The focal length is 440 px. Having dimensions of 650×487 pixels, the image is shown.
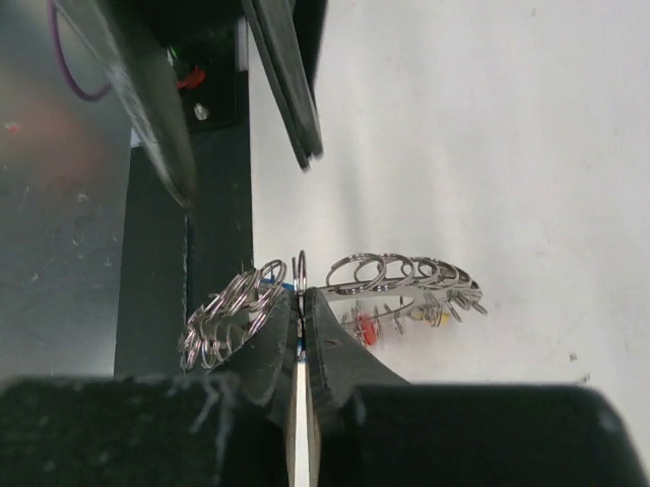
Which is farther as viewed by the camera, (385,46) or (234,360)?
(385,46)

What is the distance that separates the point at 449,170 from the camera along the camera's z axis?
37.2 cm

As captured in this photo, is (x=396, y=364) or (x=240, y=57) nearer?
(x=396, y=364)

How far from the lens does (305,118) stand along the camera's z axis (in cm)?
12.2

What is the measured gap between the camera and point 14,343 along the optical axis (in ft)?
1.283

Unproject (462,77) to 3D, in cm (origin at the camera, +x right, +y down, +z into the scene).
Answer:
(12.2, -14.8, 39.6)

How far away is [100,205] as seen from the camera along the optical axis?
422 mm

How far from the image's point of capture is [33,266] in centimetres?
41.3

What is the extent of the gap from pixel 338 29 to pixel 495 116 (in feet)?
0.578

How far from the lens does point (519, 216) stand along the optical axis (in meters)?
0.351

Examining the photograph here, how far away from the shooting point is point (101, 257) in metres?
0.404

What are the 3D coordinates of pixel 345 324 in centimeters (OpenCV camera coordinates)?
(1.6, 6.3, 34.5)

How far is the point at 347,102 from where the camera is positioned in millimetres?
408

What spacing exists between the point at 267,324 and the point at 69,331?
1.174 ft

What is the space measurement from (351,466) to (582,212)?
36.5 centimetres

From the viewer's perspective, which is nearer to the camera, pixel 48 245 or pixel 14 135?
pixel 48 245

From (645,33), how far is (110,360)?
1.752 ft

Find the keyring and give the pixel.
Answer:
[388, 275]
